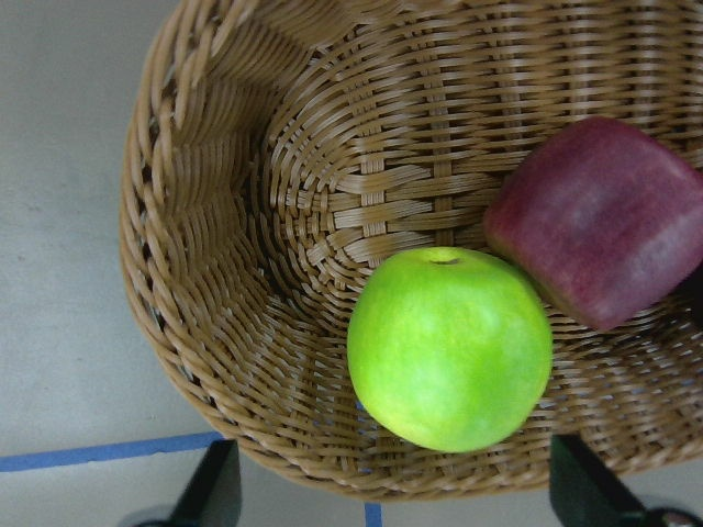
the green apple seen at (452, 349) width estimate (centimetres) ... 7.8
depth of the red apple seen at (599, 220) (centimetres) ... 17.7
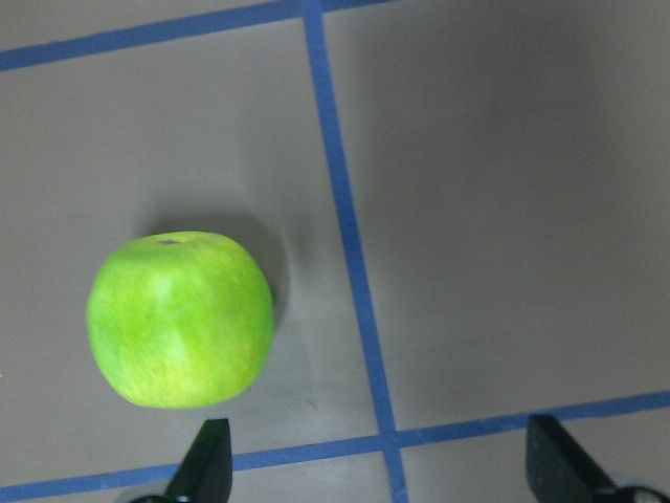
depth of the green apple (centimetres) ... 20.6
